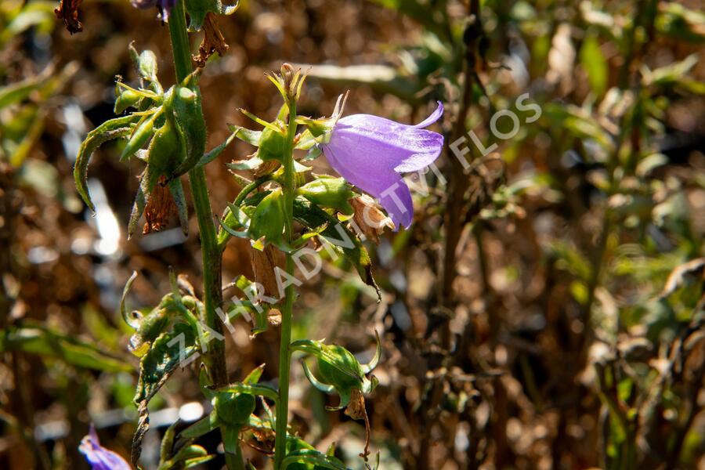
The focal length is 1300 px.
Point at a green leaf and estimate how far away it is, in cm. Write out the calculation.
Position in the image: (594, 65)
Edge pixels: (587, 36), (601, 95)
Apparent size = √((601 − 587)² + (95 − 36)²) = 61 px
Actual size ≈ 2.6 cm
Distance from the camera = focal length × actual size / apparent size = 1300 × 2.6 / 61 = 55.4 cm
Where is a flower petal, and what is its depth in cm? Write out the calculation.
Position in the image: (388, 142)
Edge pixels: (334, 128), (439, 153)
Apparent size = √((439 − 334)² + (153 − 128)²) = 108 px
Actual size ≈ 2.3 cm
Distance from the camera = focal length × actual size / apparent size = 1300 × 2.3 / 108 = 27.7 cm
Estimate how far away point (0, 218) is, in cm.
42.0
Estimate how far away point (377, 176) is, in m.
0.277
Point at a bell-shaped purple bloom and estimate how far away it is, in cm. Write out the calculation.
Position in the image: (383, 157)
Edge pixels: (322, 143), (430, 164)
Apparent size = √((430 − 322)² + (164 − 143)²) = 110 px
Actual size ≈ 2.4 cm
Distance from the camera = focal length × actual size / apparent size = 1300 × 2.4 / 110 = 28.4 cm
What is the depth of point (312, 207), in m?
0.269
